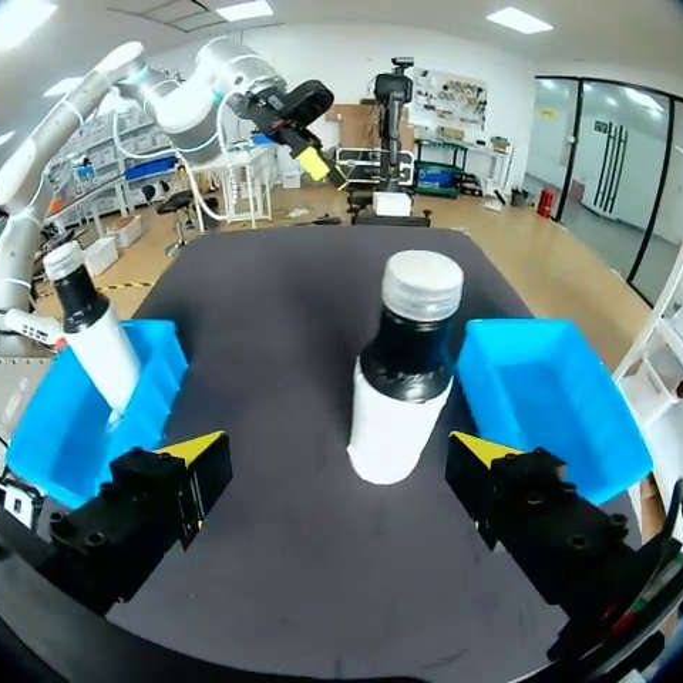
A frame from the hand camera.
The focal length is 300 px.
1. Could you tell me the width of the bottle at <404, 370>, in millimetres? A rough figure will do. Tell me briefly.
Around 58 millimetres, I'd say.
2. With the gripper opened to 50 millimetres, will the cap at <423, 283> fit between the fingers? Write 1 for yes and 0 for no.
1
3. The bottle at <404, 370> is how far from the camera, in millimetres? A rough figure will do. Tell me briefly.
It's about 163 millimetres away.
